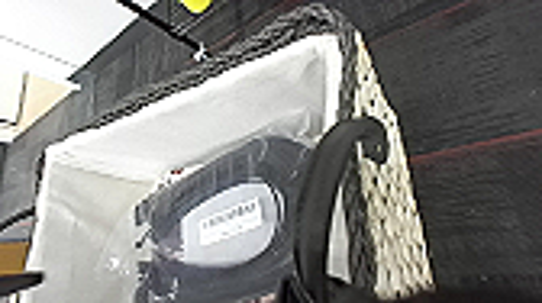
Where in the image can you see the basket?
[388, 201]

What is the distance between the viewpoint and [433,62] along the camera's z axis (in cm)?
65.3

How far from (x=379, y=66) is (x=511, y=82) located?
0.273 m

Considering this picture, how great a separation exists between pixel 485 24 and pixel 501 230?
434mm

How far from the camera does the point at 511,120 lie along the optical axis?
1.803 ft

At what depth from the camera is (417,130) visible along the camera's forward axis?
646 millimetres

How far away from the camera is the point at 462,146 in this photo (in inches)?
23.20

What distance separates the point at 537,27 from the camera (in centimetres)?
55.3

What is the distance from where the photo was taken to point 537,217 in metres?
0.504

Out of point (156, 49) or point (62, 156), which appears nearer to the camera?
point (62, 156)

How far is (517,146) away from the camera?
0.538m

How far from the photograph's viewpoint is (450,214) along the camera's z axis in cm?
58.1

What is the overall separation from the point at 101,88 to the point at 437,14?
1.732 m

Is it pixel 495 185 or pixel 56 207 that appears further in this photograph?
pixel 495 185

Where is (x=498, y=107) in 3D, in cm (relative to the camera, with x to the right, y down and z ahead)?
(47.5, -9.3, 56.5)

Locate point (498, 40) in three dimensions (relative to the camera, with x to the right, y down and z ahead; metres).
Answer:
(0.493, -0.239, 0.586)

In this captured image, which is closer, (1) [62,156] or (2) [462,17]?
(1) [62,156]

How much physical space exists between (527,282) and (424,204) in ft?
0.663

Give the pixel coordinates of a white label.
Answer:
(230, 220)
